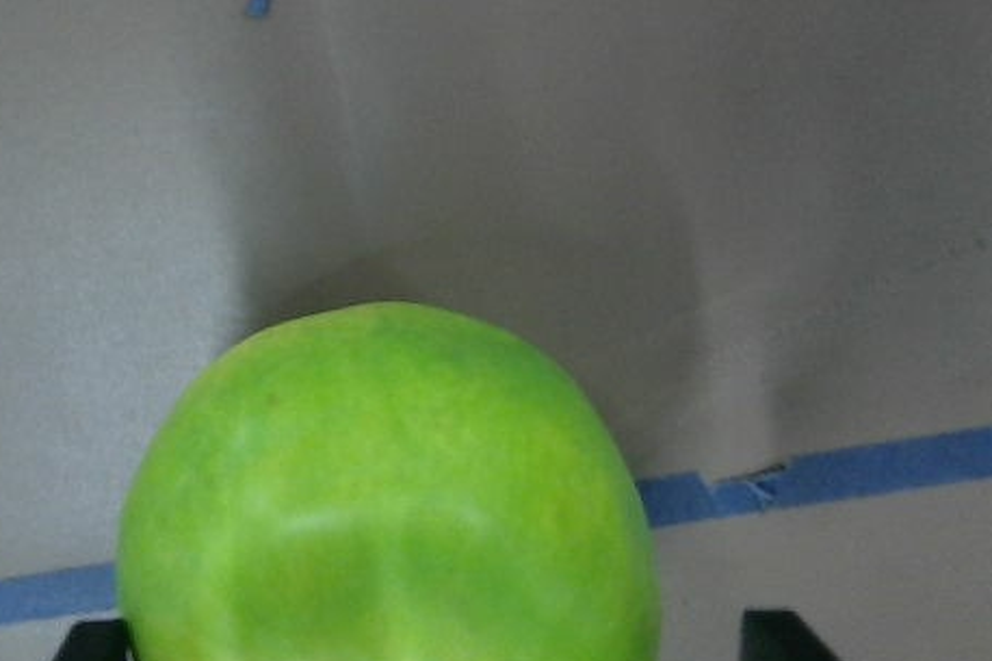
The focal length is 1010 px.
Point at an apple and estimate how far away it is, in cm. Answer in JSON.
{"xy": [393, 514], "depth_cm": 12.2}
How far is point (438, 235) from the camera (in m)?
0.175
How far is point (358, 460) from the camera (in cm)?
12.5
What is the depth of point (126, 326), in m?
0.184
